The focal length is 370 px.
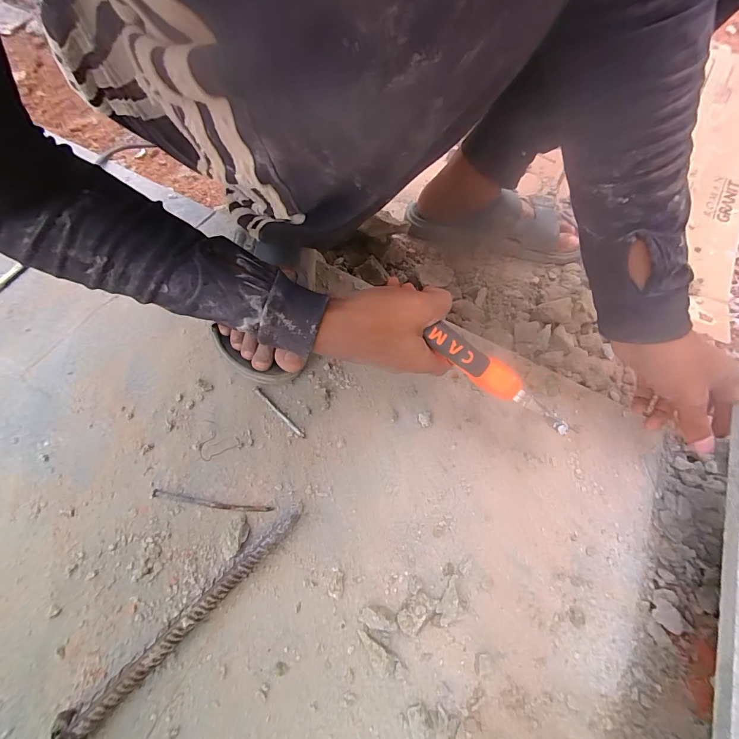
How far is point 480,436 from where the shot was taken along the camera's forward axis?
14.64 inches

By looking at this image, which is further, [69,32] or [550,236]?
[550,236]

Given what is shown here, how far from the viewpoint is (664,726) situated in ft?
0.884

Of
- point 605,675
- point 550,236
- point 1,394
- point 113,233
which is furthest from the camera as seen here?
point 550,236

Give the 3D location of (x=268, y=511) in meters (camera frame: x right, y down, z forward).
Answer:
(-0.089, 0.125, 0.326)

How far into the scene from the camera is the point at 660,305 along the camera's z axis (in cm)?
28.1

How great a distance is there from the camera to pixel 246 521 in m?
0.319

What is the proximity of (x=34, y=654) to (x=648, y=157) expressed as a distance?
0.553 metres

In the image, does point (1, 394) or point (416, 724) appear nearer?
point (416, 724)

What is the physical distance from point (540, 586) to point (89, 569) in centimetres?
37.0

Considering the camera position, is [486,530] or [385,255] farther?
[385,255]

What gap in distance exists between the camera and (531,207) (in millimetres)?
528

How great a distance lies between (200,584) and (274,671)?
8.6cm

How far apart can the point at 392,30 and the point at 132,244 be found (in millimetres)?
210

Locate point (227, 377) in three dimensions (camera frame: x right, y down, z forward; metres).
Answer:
(-0.147, 0.008, 0.384)

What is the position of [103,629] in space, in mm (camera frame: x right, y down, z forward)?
(-201, 197, 279)

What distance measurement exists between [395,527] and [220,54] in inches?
12.85

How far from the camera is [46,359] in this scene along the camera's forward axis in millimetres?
383

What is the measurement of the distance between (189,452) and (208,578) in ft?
0.362

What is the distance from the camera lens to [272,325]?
244 mm

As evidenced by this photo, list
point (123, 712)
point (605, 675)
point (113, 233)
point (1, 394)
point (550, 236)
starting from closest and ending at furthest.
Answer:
point (113, 233), point (123, 712), point (605, 675), point (1, 394), point (550, 236)

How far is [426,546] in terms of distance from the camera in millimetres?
320

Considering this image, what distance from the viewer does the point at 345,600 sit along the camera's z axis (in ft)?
0.979
